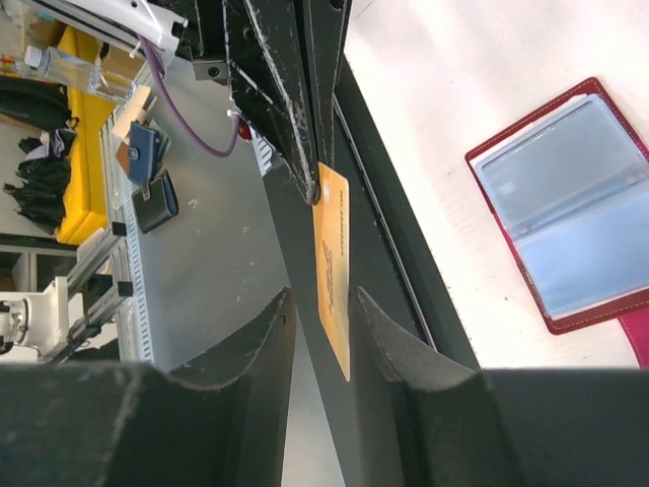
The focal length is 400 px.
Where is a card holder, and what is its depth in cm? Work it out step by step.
Pixel: (562, 177)
Edge pixels: (535, 111), (631, 309)
Size in the image = √((631 − 535)² + (309 − 111)²) = 220 px
True size ≈ 15.7 cm
Depth = focal length × true size / size in the image = 400 × 15.7 / 220 = 28.5 cm
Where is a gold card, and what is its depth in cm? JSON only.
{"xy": [332, 208], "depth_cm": 15.8}
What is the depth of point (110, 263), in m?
0.79
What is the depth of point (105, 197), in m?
0.84
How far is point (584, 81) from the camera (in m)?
0.28
